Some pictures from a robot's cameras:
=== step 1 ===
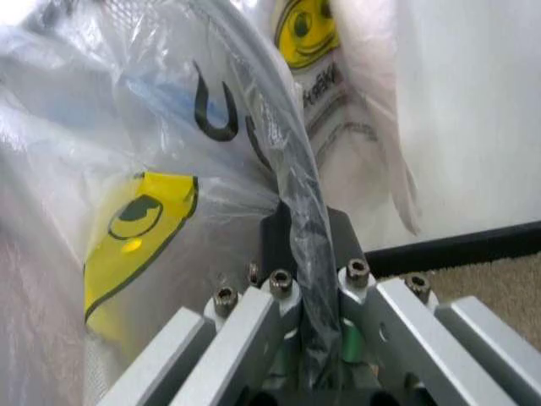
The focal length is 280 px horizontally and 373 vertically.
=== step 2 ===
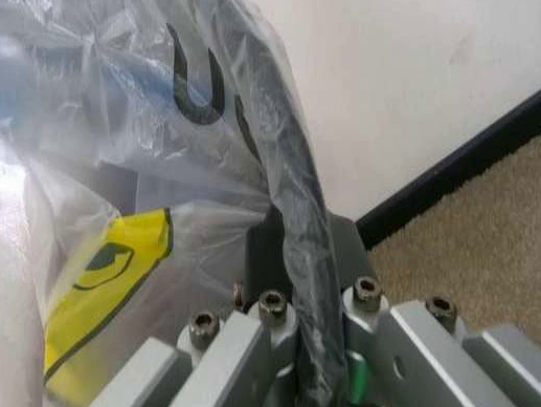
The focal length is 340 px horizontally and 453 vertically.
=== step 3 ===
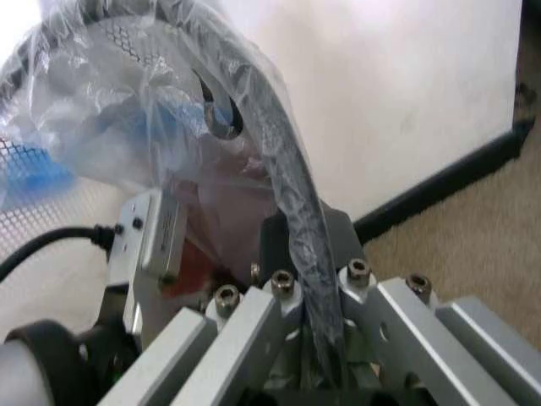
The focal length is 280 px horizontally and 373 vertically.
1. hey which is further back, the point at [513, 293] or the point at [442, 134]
the point at [442, 134]
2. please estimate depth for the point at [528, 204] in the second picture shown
0.438 metres
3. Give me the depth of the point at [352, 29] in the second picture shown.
0.368 metres
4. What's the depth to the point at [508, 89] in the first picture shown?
0.334 metres
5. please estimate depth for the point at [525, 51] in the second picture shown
0.414 metres
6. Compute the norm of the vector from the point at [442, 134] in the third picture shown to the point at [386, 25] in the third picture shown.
0.181 metres
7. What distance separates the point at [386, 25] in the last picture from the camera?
0.368 metres
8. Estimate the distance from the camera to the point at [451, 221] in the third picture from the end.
0.435 metres
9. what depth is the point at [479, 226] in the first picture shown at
0.429 metres
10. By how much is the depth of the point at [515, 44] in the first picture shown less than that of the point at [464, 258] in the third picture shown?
0.131 metres
